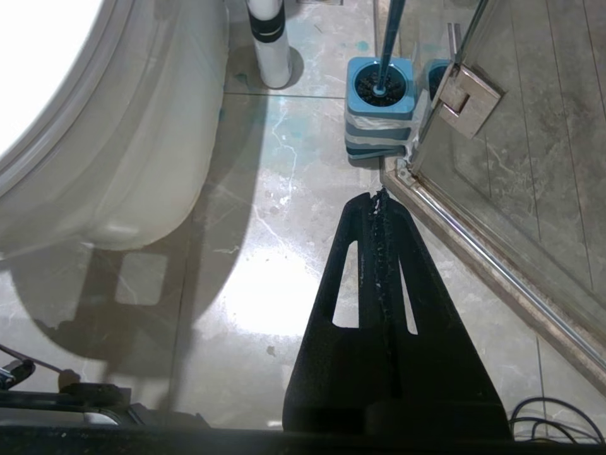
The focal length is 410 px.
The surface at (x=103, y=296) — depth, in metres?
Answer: About 0.692 metres
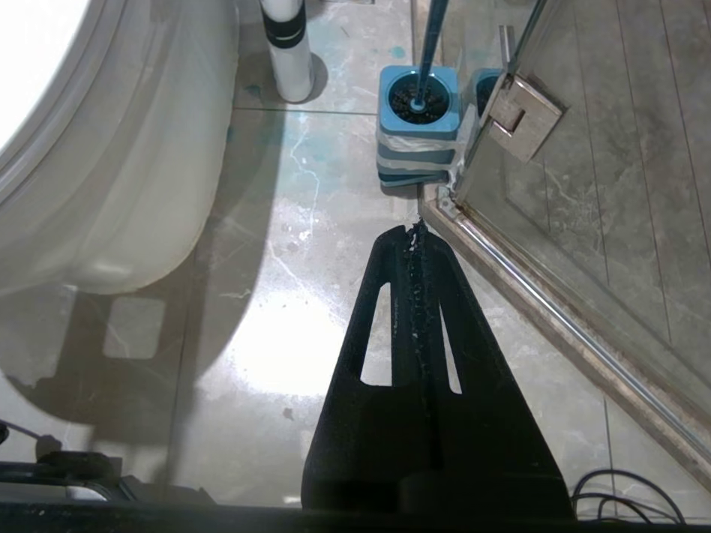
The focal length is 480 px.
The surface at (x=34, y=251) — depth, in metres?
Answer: About 0.294 metres
